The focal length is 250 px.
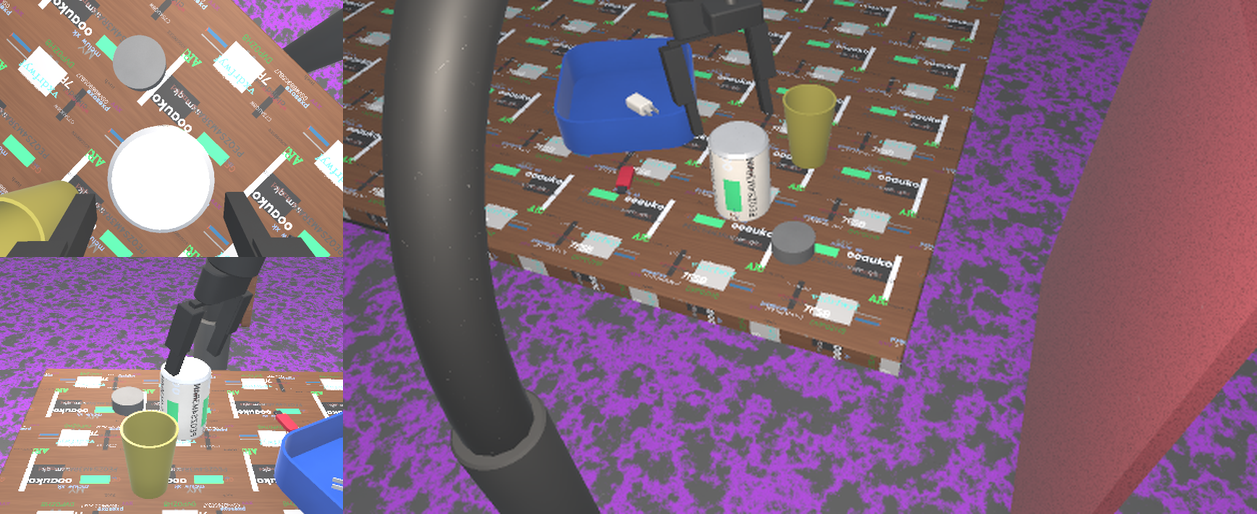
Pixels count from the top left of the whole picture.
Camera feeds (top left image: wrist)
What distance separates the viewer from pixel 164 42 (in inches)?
10.79

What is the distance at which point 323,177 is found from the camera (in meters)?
0.276

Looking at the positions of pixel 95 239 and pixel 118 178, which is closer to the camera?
pixel 118 178

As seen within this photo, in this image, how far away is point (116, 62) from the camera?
25.4 cm

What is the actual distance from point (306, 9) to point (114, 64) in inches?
40.13

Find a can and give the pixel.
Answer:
(160, 179)

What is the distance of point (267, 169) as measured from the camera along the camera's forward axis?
277 millimetres

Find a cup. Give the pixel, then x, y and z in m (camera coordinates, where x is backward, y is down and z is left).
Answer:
(7, 226), at (-0.229, 0.092, 0.154)

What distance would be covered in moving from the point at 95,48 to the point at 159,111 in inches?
3.93

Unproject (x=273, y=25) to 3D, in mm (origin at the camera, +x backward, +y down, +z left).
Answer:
(-989, -404, -398)

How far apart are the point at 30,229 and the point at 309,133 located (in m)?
0.311

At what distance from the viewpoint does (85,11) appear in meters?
0.274

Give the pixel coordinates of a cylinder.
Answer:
(140, 63)

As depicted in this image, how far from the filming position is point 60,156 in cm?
27.8

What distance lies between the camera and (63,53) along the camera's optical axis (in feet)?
0.902

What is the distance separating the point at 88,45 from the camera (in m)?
0.275

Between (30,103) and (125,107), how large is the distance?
0.108 m

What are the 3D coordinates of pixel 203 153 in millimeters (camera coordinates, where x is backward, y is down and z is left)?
(-168, 17, -21)
